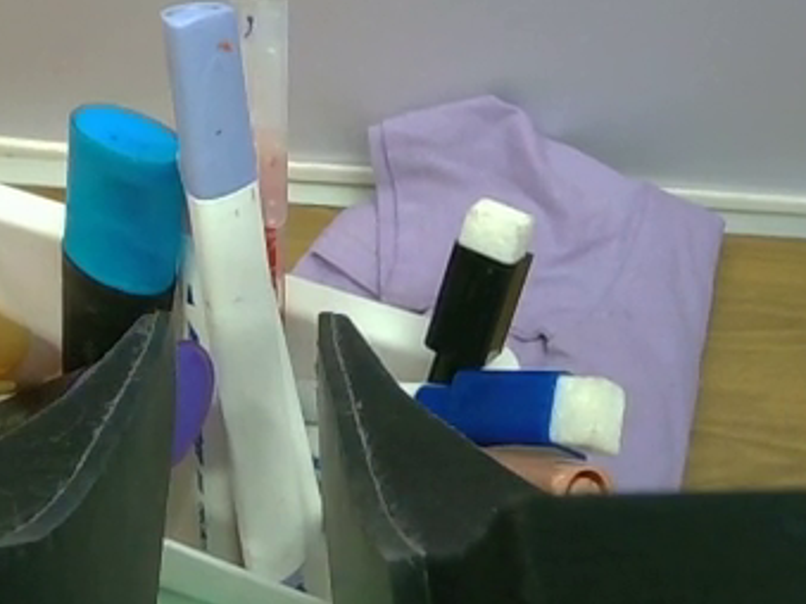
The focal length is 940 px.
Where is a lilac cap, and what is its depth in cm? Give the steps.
Pixel: (215, 131)
Edge pixels: (199, 4), (222, 195)
Span in pixels = √((222 - 199)² + (195 - 4)²) = 192 px
Real span ≈ 3.2 cm
Depth = focal length · real span / span in pixels = 940 · 3.2 / 192 = 15.7 cm
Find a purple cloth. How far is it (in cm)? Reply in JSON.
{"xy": [626, 255], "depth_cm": 47.5}
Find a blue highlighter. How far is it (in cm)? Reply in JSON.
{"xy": [124, 198], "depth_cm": 17.9}
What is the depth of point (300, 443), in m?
0.180
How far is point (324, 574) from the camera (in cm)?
18.4
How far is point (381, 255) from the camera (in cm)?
50.8
